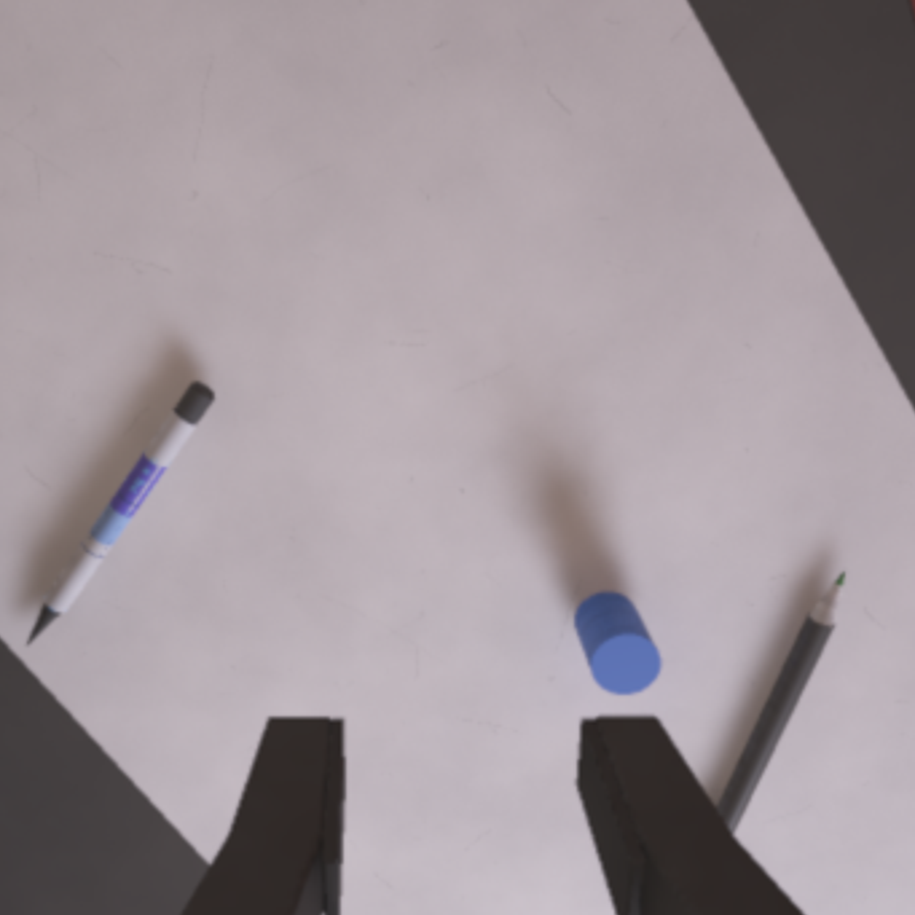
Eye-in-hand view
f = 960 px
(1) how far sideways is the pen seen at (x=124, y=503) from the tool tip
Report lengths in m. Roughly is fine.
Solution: 0.08m left
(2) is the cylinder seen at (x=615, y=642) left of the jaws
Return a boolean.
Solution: false
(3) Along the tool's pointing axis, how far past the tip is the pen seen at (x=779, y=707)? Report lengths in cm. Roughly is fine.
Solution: 16cm
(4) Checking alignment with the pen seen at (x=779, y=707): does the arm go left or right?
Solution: right
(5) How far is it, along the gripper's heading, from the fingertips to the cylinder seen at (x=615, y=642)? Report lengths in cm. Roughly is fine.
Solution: 14cm
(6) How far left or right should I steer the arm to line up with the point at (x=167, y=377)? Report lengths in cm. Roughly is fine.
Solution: 7cm left
